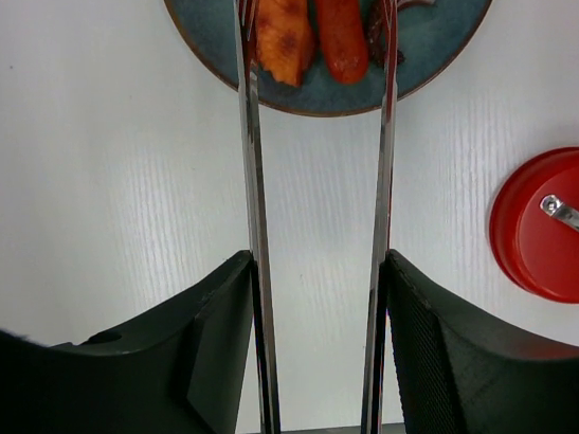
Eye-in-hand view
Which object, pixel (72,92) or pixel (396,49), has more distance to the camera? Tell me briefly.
Pixel (72,92), by depth.
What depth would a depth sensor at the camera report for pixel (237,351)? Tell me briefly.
11.9 cm or so.
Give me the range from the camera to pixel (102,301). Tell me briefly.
32.8 cm or so.
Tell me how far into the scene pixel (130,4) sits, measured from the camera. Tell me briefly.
I'd say 28.1 cm.
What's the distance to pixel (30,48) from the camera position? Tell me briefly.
About 29.3 cm.
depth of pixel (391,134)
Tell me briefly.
Around 27.8 cm.
